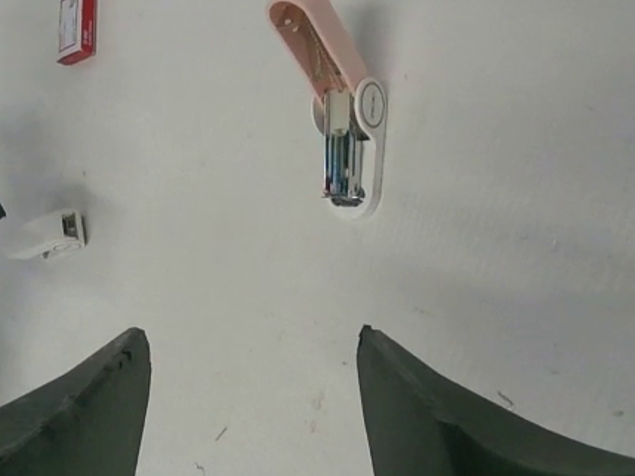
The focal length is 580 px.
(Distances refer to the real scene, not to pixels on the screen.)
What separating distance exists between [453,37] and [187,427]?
0.882ft

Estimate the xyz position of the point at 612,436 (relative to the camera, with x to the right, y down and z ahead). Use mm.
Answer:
(109, 75, 221)

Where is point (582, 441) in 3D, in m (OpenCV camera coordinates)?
(0.101, 0.079, 0.227)

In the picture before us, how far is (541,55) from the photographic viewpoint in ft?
0.807

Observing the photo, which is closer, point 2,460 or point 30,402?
point 2,460

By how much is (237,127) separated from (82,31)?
18.0 cm

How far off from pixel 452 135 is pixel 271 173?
0.105 m

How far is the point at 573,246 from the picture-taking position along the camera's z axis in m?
0.234

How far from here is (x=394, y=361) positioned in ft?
0.391

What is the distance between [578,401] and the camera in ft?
0.751

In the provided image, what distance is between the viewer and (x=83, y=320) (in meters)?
0.429

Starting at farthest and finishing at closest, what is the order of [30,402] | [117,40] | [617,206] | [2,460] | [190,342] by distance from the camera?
[117,40], [190,342], [617,206], [30,402], [2,460]

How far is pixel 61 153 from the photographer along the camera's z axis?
0.459 m

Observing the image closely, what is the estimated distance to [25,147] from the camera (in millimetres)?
495

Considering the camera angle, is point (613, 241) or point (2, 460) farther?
point (613, 241)

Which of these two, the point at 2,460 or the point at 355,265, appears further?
the point at 355,265

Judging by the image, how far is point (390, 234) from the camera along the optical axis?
11.04 inches

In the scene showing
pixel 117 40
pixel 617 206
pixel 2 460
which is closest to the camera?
pixel 2 460

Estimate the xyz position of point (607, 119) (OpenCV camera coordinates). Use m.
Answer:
(0.108, -0.044, 0.230)

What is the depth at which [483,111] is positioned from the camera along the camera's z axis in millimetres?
258

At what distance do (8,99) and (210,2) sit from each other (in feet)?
0.899

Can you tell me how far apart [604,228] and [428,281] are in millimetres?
74

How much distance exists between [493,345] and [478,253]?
0.039 metres
